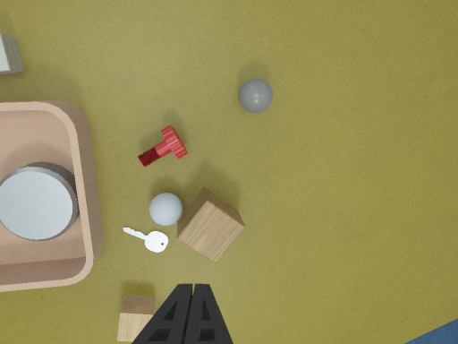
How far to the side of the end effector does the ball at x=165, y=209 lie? With respect to the gripper tips, the lateral displacement of the ball at x=165, y=209 is 0.06m left.
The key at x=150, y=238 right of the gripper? no
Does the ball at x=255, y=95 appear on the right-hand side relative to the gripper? yes
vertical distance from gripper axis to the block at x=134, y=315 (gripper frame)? In the end effector frame, the vertical misalignment between the approach axis and the block at x=134, y=315 is 0.20m down.
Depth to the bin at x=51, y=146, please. Looking through the camera, the bin at x=51, y=146 is about 0.38m away.
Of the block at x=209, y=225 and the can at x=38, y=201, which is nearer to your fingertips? Comparing distances from the fingertips to the block at x=209, y=225 and to the can at x=38, y=201, the shorter one belongs to the block.
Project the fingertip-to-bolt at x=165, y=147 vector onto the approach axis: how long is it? The bolt at x=165, y=147 lies ahead of the gripper tips, along the gripper axis, by 0.28m.
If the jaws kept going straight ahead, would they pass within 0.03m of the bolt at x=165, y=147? no
